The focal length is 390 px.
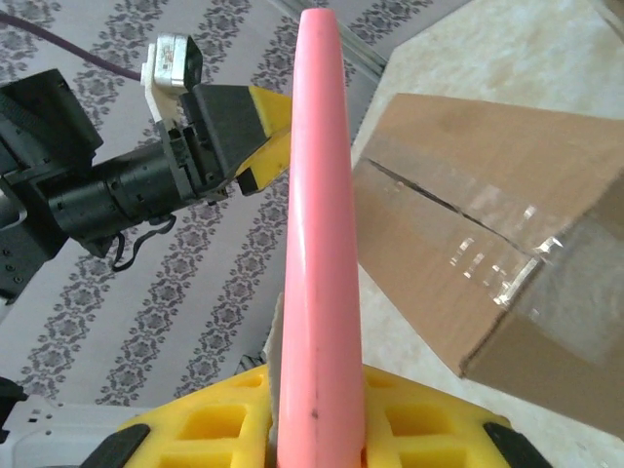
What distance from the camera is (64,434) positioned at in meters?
0.409

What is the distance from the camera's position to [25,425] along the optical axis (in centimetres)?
40.2

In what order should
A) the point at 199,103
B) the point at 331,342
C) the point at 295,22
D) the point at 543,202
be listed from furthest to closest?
the point at 295,22 > the point at 199,103 > the point at 543,202 > the point at 331,342

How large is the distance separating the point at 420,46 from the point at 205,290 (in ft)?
2.116

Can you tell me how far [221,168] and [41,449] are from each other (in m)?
0.380

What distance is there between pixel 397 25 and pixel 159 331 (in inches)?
30.72

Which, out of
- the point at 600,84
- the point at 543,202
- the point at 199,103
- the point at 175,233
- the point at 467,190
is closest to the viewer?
the point at 543,202

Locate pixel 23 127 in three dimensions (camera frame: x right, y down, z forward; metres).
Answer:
(-0.196, -0.075, 0.257)

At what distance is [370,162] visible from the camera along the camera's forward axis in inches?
13.37

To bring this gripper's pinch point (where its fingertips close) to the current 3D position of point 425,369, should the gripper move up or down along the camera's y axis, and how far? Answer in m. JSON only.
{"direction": "down", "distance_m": 0.103}

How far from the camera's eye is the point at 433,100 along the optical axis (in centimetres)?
29.3

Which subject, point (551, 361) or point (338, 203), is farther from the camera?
point (551, 361)

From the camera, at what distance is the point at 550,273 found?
166 mm

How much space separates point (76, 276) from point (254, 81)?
0.518 m

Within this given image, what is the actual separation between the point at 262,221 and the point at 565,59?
59.1 centimetres

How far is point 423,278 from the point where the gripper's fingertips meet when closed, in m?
0.145

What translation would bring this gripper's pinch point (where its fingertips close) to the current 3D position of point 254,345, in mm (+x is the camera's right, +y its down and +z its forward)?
(-127, 201, 750)

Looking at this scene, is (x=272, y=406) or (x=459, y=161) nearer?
(x=272, y=406)

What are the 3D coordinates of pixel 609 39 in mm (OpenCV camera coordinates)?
(299, -199, 382)

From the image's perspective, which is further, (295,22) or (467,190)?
(295,22)

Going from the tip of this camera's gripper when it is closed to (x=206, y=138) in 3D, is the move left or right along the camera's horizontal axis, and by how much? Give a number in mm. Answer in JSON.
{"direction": "left", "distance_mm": 69}

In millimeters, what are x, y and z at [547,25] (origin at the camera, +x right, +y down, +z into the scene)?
(288, -260, 464)

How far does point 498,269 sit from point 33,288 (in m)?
0.757

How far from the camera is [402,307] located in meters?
0.228

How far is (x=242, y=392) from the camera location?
0.076m

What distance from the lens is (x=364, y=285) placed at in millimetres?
562

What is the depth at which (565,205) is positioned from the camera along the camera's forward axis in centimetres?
16.5
